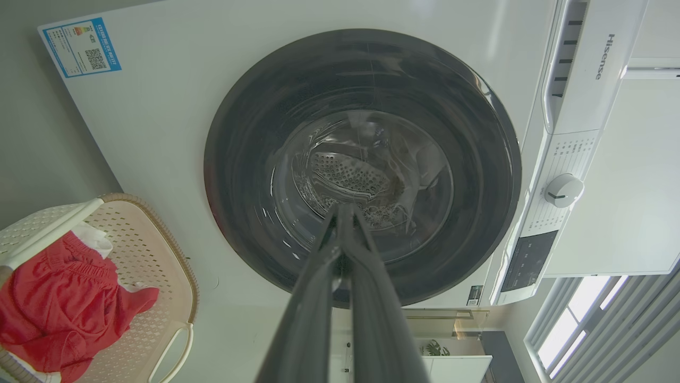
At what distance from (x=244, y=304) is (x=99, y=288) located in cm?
31.1

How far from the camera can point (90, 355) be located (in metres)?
0.38

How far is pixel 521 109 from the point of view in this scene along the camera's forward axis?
355 mm

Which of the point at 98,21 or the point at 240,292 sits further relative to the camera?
the point at 240,292

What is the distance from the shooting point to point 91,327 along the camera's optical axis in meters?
0.37

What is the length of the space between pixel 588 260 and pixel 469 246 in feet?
1.09

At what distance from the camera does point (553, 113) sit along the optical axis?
1.213 feet

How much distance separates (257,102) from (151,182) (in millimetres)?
278

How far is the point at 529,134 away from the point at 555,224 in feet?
0.78

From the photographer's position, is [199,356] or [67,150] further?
[199,356]

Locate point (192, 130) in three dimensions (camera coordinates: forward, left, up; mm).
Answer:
(427, 248, 124)

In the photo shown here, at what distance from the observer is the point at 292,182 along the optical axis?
48.5 cm

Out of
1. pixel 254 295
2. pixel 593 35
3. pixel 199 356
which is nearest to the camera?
pixel 593 35

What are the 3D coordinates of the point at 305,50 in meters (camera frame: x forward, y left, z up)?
(0.339, 0.046, 0.204)

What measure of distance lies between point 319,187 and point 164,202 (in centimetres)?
30.4

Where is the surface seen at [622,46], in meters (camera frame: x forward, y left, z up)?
(0.322, -0.380, 0.213)

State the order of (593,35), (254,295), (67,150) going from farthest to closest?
(254,295) → (67,150) → (593,35)

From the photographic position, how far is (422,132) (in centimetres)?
40.2

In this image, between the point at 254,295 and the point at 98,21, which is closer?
the point at 98,21

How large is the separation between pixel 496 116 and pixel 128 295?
26.84 inches

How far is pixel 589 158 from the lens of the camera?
42.0cm

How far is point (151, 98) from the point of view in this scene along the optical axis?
404 mm

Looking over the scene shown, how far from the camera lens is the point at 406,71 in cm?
34.1
